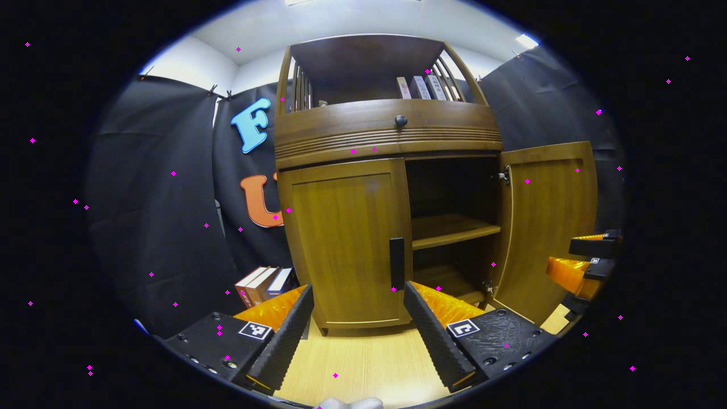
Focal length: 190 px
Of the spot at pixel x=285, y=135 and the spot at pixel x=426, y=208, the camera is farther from the spot at pixel x=426, y=208.
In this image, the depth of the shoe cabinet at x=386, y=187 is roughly 35 centimeters.
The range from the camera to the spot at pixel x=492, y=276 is 39 centimeters.
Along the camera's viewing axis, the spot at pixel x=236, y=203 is 78 centimeters out.
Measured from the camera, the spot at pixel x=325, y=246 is 37 centimeters away.
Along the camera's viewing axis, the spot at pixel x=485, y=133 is 33 centimeters out.
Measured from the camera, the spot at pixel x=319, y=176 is 35 centimeters away.
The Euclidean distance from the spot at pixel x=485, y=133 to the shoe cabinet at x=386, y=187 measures 30 centimeters.
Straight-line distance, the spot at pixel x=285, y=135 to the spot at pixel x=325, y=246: 28 centimeters.
